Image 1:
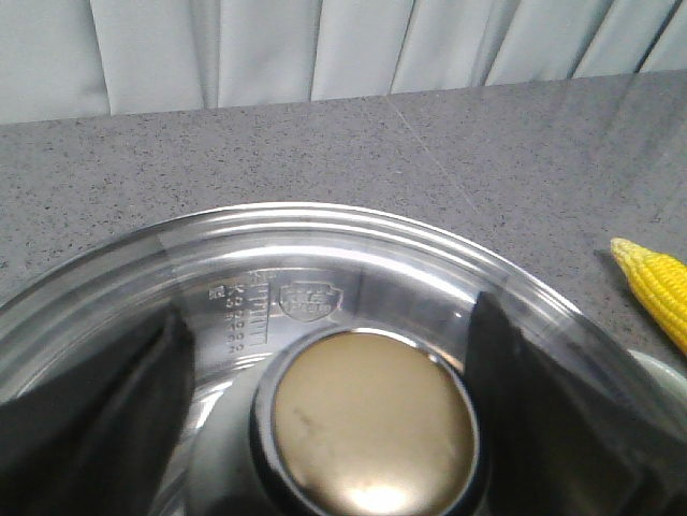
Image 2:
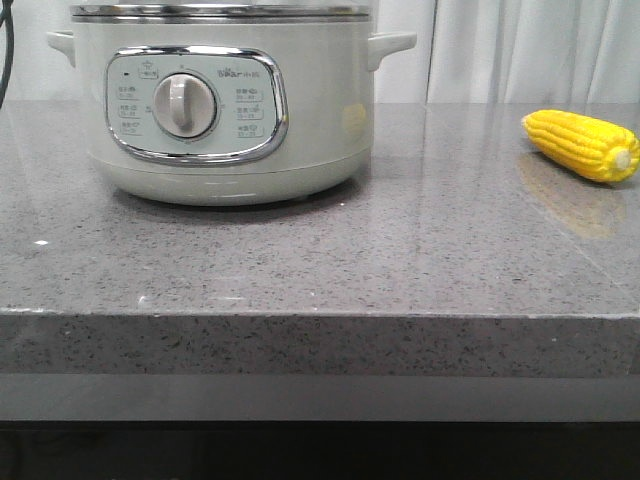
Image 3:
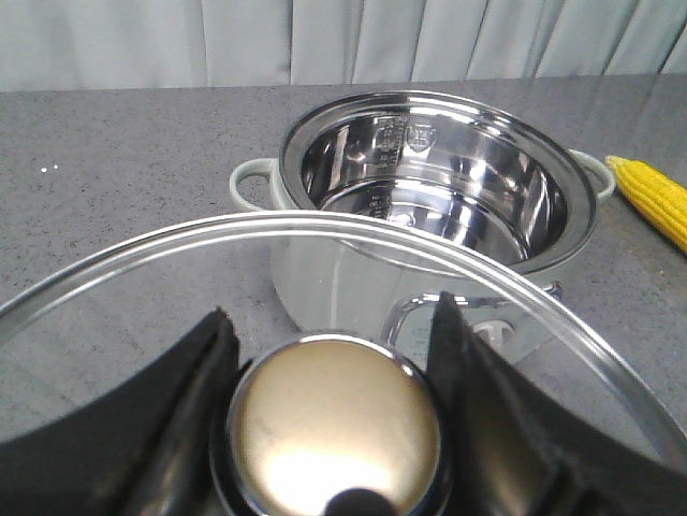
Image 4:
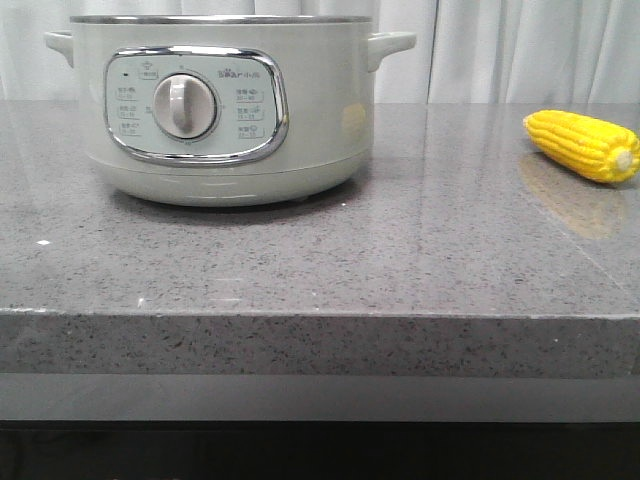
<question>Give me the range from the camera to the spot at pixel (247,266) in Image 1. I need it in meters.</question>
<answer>0.204 meters</answer>
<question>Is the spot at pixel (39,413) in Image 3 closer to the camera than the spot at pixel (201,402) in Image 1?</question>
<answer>no</answer>
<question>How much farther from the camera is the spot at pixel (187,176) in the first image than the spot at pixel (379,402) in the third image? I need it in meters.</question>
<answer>0.330 meters</answer>
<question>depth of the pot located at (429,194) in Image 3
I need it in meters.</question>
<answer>0.494 meters</answer>
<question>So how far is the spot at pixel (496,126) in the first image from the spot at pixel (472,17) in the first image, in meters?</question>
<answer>0.114 meters</answer>
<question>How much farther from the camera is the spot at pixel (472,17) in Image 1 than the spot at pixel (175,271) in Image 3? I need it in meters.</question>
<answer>0.086 meters</answer>
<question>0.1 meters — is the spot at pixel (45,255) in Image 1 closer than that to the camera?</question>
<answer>no</answer>
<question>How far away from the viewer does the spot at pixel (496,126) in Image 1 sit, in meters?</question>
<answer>0.563 meters</answer>
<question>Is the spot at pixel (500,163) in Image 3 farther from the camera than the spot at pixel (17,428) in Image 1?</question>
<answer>yes</answer>
